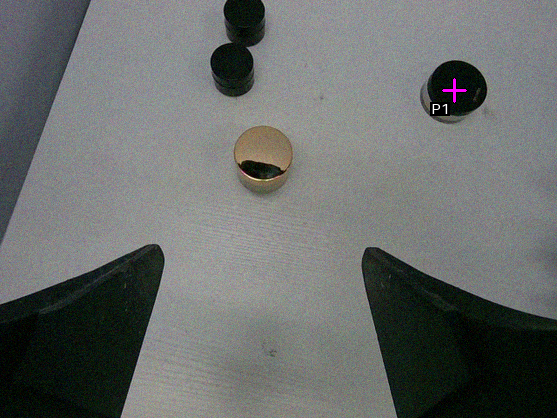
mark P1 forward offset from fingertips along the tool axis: 9.8 inches
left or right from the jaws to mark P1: right
